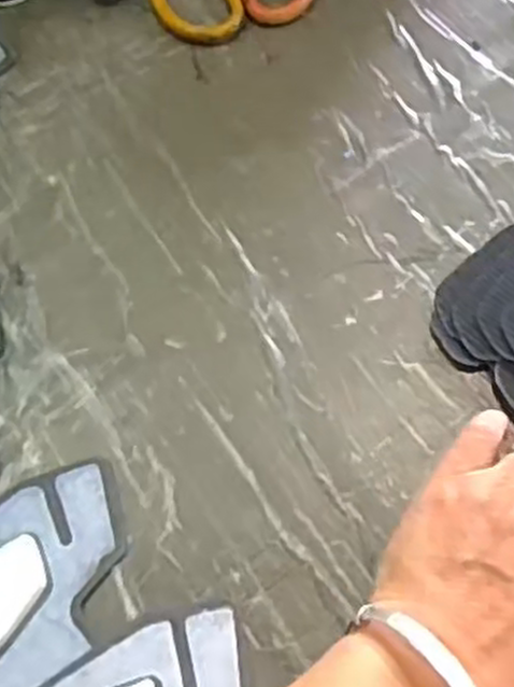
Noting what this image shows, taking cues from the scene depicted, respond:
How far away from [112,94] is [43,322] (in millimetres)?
143

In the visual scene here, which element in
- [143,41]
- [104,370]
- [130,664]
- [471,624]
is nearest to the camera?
[471,624]

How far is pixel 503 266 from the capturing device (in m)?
0.404

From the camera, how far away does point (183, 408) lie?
16.14 inches

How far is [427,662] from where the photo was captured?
28.2 cm

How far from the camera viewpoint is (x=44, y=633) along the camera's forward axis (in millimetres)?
382

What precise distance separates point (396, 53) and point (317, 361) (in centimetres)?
18.9

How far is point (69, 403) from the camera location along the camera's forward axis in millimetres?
422

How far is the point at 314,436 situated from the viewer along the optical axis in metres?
0.397

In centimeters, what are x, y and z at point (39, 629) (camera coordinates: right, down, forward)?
(-9.2, 12.1, 38.4)

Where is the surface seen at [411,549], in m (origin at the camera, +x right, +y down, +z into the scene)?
(0.057, 0.075, 0.312)

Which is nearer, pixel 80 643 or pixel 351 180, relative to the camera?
pixel 80 643

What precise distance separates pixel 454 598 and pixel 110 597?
0.160 metres

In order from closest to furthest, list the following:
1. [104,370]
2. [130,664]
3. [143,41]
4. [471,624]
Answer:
[471,624]
[130,664]
[104,370]
[143,41]

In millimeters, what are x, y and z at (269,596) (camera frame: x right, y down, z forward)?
(6, 108, 378)

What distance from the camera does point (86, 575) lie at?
39.1cm

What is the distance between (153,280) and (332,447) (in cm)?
12.7

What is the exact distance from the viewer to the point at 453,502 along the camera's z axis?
0.314 meters

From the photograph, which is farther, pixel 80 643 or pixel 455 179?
pixel 455 179

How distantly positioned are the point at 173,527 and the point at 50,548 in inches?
2.16

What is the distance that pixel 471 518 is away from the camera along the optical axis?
0.307m

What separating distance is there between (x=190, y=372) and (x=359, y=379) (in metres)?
0.083

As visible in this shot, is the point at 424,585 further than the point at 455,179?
No
